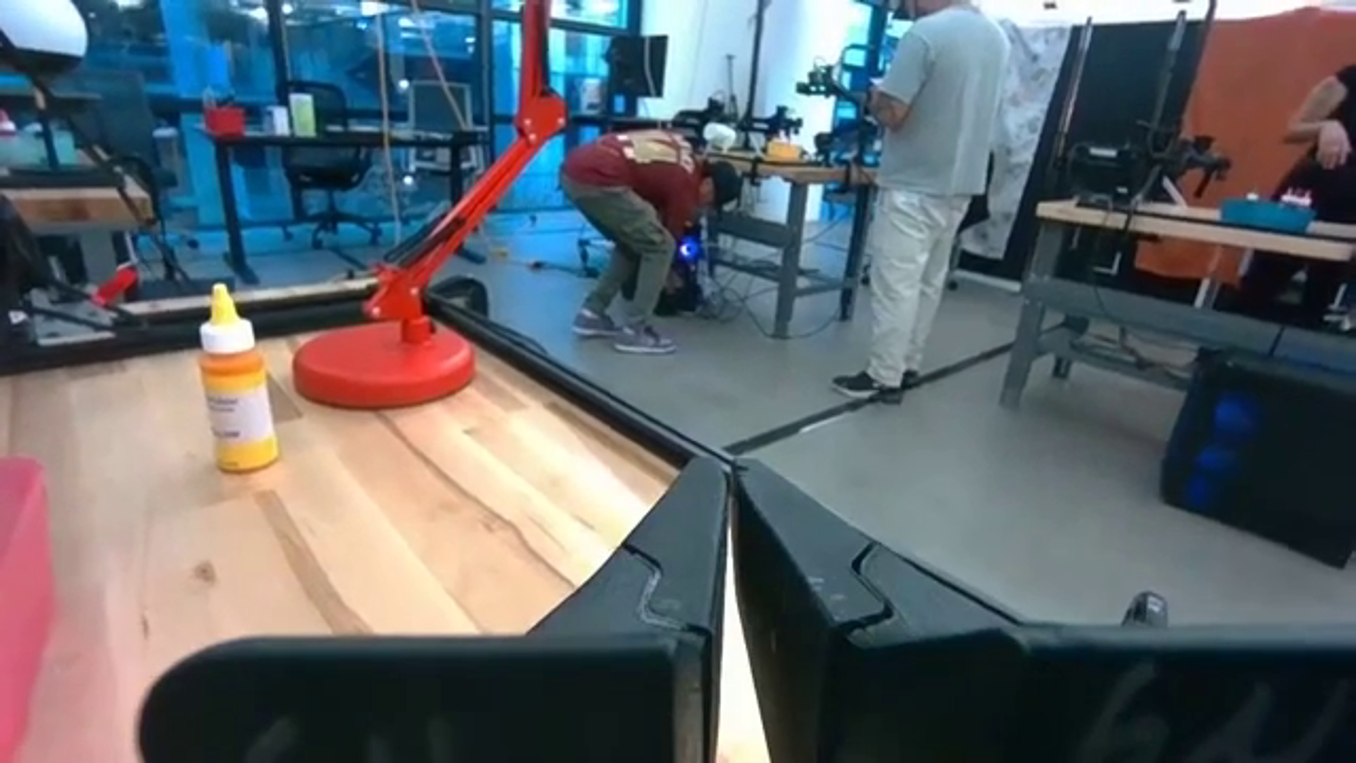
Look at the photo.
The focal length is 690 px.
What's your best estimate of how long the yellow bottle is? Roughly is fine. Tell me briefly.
Based on the photo, the length of the yellow bottle is estimated at 12 cm.
